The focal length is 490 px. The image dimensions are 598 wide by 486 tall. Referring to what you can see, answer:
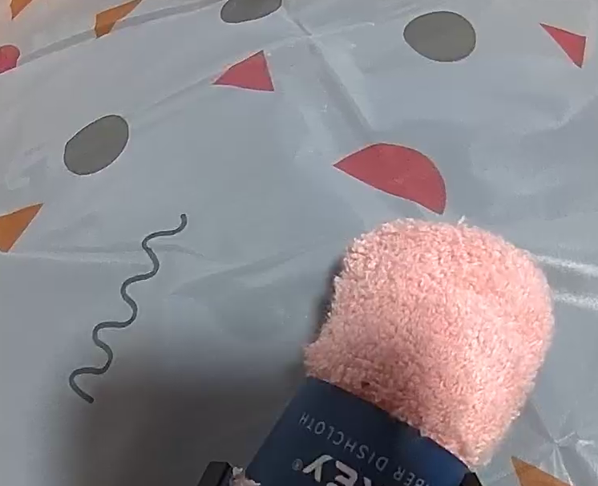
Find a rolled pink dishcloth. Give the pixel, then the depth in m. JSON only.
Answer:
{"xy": [414, 376], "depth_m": 0.091}

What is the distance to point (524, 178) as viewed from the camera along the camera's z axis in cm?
15.6

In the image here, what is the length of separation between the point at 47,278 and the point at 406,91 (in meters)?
0.153

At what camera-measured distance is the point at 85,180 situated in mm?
189

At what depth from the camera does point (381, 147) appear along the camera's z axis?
17.1 centimetres

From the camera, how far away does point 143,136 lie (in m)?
0.195

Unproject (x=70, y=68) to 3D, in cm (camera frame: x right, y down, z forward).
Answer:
(-12.2, -9.9, 23.5)

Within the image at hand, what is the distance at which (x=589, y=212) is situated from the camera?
146mm

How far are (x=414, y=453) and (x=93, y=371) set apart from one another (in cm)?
10.7

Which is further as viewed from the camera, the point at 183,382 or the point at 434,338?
the point at 183,382

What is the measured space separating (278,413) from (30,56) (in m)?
0.260

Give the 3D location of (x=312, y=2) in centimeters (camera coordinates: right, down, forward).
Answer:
(0.4, -12.1, 22.5)

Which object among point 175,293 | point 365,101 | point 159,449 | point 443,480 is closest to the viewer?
point 443,480

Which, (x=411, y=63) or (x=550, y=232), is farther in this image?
(x=411, y=63)

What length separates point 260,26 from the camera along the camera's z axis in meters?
0.221

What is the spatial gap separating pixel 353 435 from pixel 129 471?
0.257ft

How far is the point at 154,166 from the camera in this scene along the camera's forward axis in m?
0.185

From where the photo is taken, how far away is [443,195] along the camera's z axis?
157 millimetres
